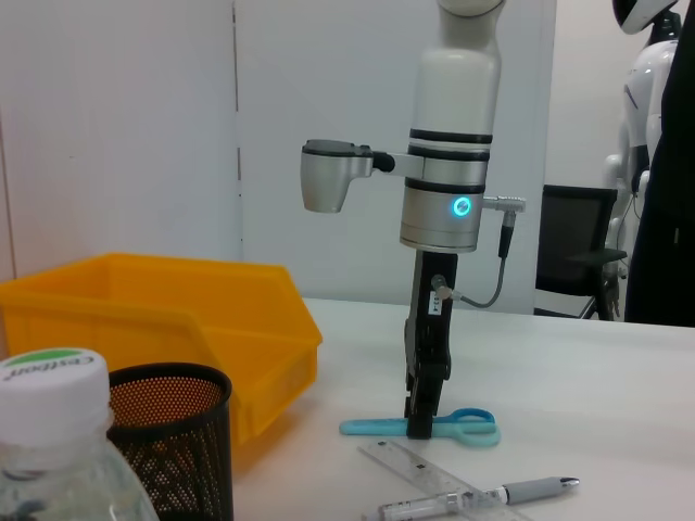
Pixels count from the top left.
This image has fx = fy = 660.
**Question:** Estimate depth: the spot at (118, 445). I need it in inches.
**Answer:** 12.4

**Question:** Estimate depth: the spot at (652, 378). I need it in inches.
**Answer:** 24.6

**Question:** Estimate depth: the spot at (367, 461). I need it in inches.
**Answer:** 18.9

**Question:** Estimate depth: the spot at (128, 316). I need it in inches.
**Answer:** 18.0

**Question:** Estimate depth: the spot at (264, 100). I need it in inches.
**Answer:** 34.0

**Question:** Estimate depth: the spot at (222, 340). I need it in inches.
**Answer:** 22.8

